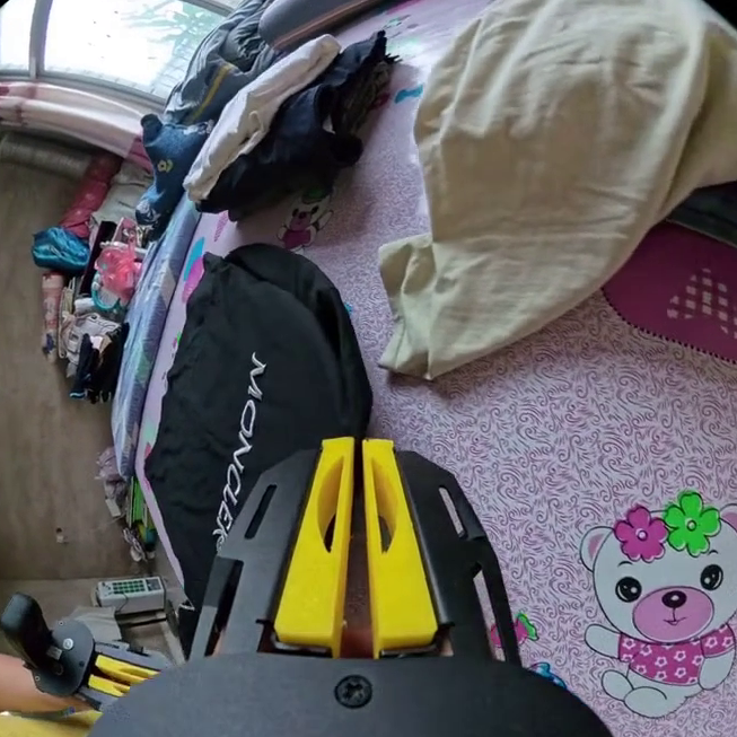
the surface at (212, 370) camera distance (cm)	52.6
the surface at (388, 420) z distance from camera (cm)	26.9
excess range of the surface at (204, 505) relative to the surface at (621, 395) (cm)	30.4
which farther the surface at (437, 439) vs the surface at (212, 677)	surface at (437, 439)
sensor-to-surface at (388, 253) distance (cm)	27.5
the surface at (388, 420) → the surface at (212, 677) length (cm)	24.1
